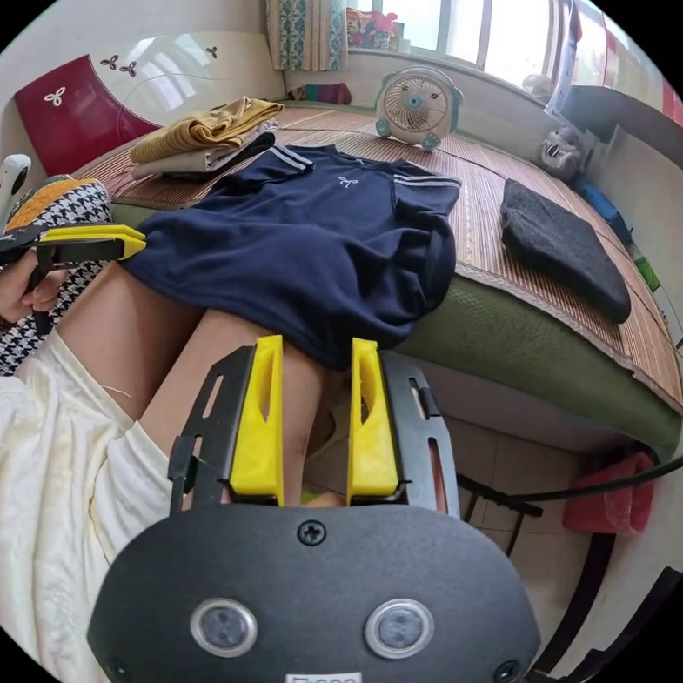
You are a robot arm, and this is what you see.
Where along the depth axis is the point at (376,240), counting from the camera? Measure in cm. The point at (376,240) sits about 34.8 cm away.
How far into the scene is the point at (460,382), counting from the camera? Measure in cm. Roughly 59.4 cm.
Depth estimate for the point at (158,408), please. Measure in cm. The camera is 16.4 cm from the point at (158,408).
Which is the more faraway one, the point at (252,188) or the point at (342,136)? I'd go with the point at (342,136).
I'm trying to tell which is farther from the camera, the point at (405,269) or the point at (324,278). The farther one is the point at (405,269).
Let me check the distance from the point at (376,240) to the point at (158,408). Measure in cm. I'd say 34.7 cm.
